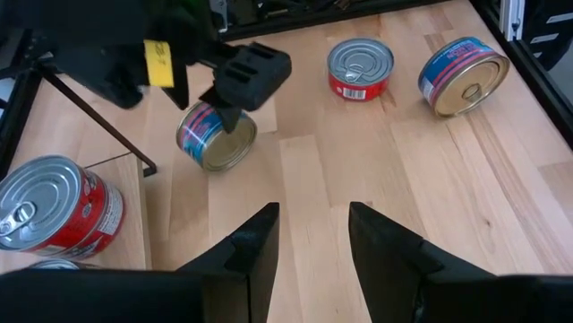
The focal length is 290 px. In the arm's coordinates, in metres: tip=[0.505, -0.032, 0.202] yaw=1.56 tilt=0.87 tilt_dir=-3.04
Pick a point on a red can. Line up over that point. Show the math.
Red can: at (60, 203)
Going straight down, the gripper lands at: (327, 284)
Error right in the image: about -0.221 m
Error up in the image: about 0.053 m
Image right, in the arm's axes = (cos(yaw), sin(yaw)) = (cos(1.56), sin(1.56)) = (0.011, 1.000)
Image up, in the arm's axes = (-sin(yaw), cos(yaw)) = (-1.000, 0.011)
Move = error right * image right + error up * image up = -0.221 * (0.011, 1.000) + 0.053 * (-1.000, 0.011) = (-0.055, -0.220) m
Target = tip + move = (0.505, -0.032) + (-0.055, -0.220) = (0.450, -0.252) m
Distance to move = sqrt((-0.055)^2 + (-0.220)^2) = 0.227 m
Lined up already (within 0.02 m)? 0.227 >= 0.02, so no
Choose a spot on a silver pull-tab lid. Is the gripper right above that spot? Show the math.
Silver pull-tab lid: at (22, 213)
Going straight down, the gripper lands at: (327, 284)
Error right in the image: about -0.251 m
Error up in the image: about 0.044 m
Image right, in the arm's axes = (cos(yaw), sin(yaw)) = (cos(1.56), sin(1.56)) = (0.011, 1.000)
Image up, in the arm's axes = (-sin(yaw), cos(yaw)) = (-1.000, 0.011)
Move = error right * image right + error up * image up = -0.251 * (0.011, 1.000) + 0.044 * (-1.000, 0.011) = (-0.047, -0.251) m
Target = tip + move = (0.505, -0.032) + (-0.047, -0.251) = (0.458, -0.283) m
Distance to move = sqrt((-0.047)^2 + (-0.251)^2) = 0.255 m
Lined up (within 0.02 m)? 0.255 >= 0.02, so no
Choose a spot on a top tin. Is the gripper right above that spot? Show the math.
Top tin: at (361, 57)
Going straight down, the gripper lands at: (327, 284)
Error right in the image: about 0.062 m
Error up in the image: about 0.272 m
Image right, in the arm's axes = (cos(yaw), sin(yaw)) = (cos(1.56), sin(1.56)) = (0.011, 1.000)
Image up, in the arm's axes = (-sin(yaw), cos(yaw)) = (-1.000, 0.011)
Move = error right * image right + error up * image up = 0.062 * (0.011, 1.000) + 0.272 * (-1.000, 0.011) = (-0.271, 0.065) m
Target = tip + move = (0.505, -0.032) + (-0.271, 0.065) = (0.234, 0.033) m
Distance to move = sqrt((-0.271)^2 + 0.065^2) = 0.279 m
Lined up (within 0.02 m)? 0.279 >= 0.02, so no
